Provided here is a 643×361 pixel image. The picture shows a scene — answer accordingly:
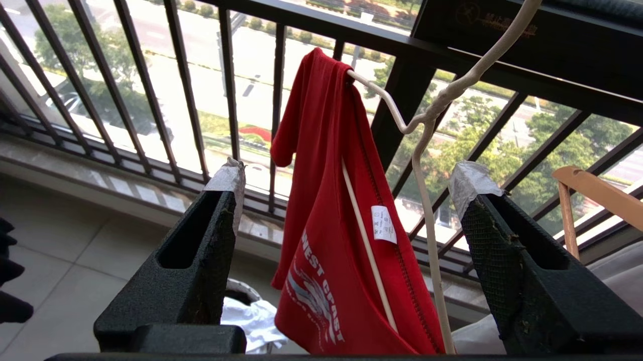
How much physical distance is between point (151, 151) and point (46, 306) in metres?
0.786

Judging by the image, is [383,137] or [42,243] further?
[42,243]

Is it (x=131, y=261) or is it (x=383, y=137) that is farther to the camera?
(x=131, y=261)

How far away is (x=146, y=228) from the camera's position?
1579 mm

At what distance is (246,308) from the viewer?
1027mm

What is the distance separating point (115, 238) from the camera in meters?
1.539

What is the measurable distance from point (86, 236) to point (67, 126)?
0.524 metres

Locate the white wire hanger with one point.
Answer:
(418,162)

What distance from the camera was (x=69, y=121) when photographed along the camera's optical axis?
49.96 inches

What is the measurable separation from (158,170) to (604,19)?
1455 mm

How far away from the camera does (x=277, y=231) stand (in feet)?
4.221

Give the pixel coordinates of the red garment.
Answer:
[326,210]

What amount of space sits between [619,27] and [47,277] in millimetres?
2043

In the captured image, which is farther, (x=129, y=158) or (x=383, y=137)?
(x=129, y=158)

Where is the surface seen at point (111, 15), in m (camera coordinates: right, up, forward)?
(-0.561, 0.444, 0.854)

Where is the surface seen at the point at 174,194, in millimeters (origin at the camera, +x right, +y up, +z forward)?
(-629, -51, 1374)

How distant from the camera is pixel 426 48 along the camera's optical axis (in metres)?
0.650

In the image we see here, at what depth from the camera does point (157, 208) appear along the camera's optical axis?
1352mm

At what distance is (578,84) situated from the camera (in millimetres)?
641
